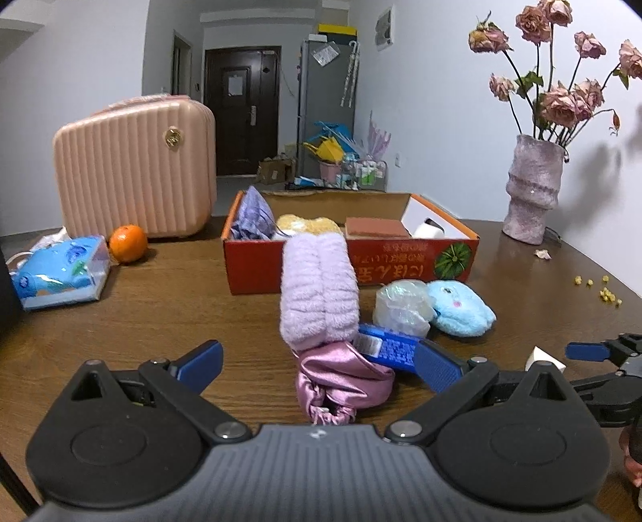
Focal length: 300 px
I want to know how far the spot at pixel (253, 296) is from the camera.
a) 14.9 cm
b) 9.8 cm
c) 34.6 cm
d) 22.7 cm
c)
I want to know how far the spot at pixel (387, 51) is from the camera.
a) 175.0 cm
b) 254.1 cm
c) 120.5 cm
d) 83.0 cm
a)
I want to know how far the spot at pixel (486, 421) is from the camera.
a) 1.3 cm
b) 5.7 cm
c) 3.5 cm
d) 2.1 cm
b)
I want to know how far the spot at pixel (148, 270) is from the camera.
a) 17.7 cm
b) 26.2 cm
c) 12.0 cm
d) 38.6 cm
d)
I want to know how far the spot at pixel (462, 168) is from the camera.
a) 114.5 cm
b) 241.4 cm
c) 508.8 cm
a)
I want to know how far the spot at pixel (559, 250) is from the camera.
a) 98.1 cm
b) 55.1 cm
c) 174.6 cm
b)
